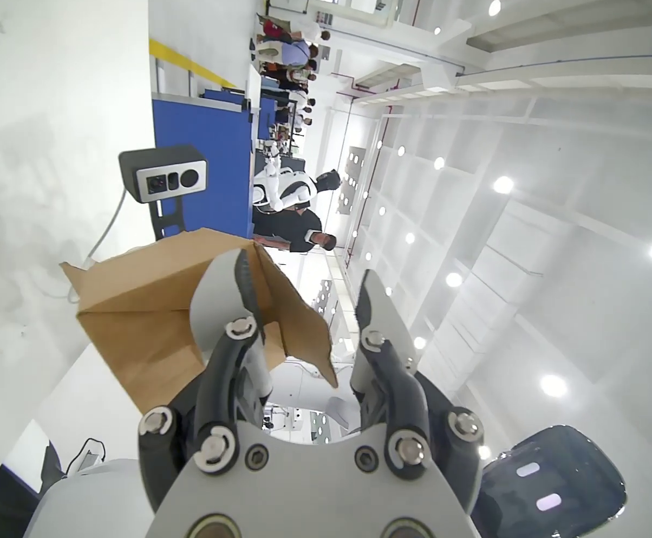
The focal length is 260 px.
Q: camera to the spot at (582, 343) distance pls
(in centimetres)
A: Around 365.4 cm
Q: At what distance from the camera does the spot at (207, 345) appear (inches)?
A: Around 3.7 in
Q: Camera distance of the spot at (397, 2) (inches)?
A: Around 202.1 in
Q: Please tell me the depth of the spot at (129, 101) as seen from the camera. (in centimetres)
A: Around 37.3 cm
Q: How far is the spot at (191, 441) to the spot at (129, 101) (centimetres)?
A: Around 51.3 cm
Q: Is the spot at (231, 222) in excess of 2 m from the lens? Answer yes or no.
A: No
